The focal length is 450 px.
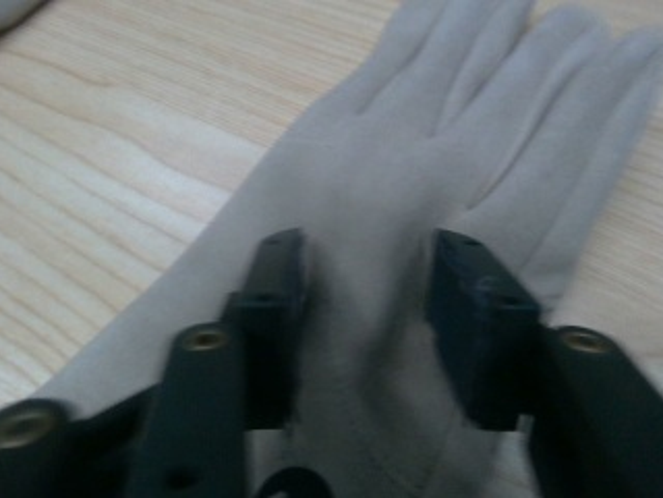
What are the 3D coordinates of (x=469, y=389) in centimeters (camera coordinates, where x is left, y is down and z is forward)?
(-2.2, 2.2, 7.1)

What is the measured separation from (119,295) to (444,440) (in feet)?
0.284

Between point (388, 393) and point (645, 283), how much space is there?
0.082m

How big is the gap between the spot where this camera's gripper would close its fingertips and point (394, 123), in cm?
4.0

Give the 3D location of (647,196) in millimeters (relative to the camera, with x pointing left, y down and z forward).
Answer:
(-93, -15, 133)

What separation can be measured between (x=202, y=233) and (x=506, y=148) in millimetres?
83

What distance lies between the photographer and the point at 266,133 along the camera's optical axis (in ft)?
0.467

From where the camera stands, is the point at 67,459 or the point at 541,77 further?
the point at 541,77

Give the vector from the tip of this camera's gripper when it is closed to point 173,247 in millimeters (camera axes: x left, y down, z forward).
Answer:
(50, -7, 11)

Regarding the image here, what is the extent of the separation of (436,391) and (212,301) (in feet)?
0.161

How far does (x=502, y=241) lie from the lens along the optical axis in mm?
99

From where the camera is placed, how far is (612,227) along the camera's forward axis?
12.8cm

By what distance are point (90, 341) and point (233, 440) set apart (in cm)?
7.9

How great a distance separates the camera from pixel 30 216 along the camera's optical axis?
127mm

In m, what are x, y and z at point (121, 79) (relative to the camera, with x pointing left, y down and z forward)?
(0.072, -0.058, 0.153)

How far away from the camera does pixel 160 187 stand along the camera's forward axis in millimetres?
132

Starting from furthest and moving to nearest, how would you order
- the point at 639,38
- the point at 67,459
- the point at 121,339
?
the point at 639,38 > the point at 121,339 > the point at 67,459

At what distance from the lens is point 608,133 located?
11.2cm

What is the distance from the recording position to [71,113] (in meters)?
0.145

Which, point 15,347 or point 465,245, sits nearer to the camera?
point 465,245

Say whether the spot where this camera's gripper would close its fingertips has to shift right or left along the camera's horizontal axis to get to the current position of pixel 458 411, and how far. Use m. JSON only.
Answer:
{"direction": "right", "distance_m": 0.017}

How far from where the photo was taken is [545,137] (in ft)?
0.362

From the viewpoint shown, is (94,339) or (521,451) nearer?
(521,451)

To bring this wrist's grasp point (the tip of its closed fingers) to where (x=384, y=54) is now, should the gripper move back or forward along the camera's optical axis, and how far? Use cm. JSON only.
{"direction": "forward", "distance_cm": 2.4}

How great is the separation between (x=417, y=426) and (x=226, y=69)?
0.131 metres

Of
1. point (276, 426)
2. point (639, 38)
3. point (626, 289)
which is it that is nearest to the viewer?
point (276, 426)

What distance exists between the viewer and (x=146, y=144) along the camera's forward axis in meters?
0.140
